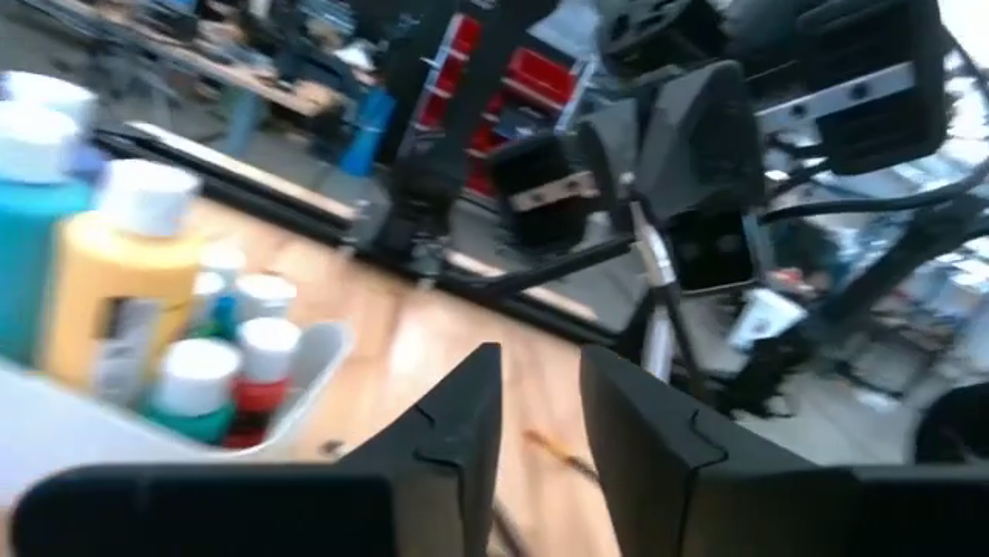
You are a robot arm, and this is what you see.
1. Say how the jaws should travel, in their own frame, to arrive at the yellow bottle at (129, 252). Roughly is fine.
left by 15 centimetres, up by 0 centimetres and forward by 8 centimetres
2. How far above or below the gripper's pointing line does the blue bottle at (42, 195) sit in the in-hand camera? Roughly is fine.
up by 2 centimetres
3. Does the end effector need a leftward or rightward shift to align with the blue bottle at (42, 195)?
left
4. How far does the TCP still need to travel forward to reach the level of the blue bottle at (42, 195)? Roughly is fine.
~10 centimetres
